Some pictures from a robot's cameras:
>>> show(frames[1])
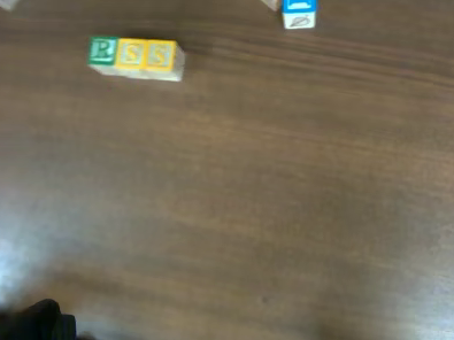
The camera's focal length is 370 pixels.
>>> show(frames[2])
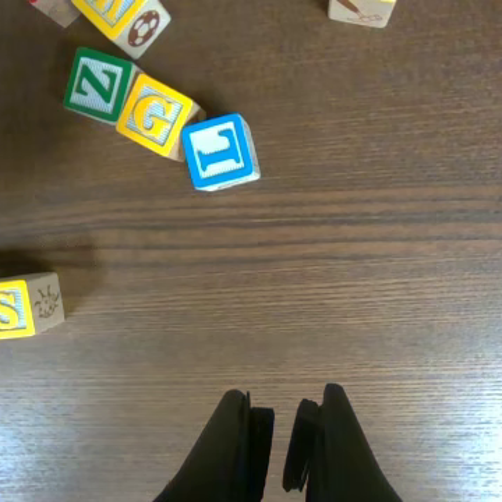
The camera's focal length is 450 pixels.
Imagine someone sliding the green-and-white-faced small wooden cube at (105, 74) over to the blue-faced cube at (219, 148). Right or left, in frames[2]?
Right.
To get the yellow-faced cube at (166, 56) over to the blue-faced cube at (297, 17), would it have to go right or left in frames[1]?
Right.
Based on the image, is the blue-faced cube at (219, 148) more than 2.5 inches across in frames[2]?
No.
